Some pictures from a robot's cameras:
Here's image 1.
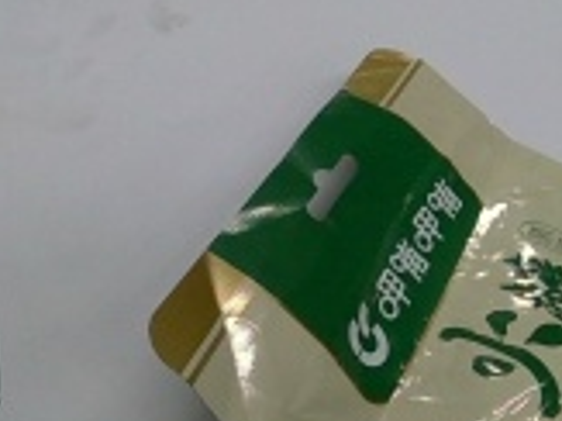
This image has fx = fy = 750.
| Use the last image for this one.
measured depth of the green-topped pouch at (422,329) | 18 cm |
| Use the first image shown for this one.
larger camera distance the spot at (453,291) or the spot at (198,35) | the spot at (198,35) |
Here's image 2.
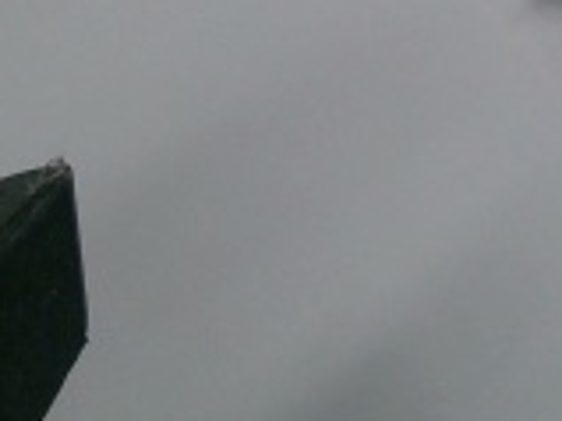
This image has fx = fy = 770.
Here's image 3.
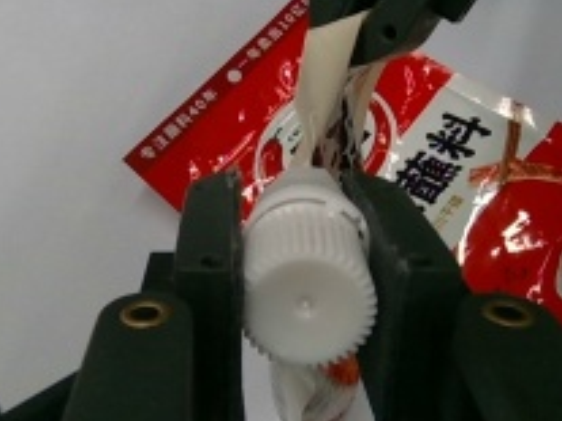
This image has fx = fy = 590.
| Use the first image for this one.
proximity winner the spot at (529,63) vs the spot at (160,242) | the spot at (160,242) |
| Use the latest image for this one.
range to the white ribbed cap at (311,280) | 9 cm |
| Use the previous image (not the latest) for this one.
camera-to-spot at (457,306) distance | 16 cm |
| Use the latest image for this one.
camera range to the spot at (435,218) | 29 cm |
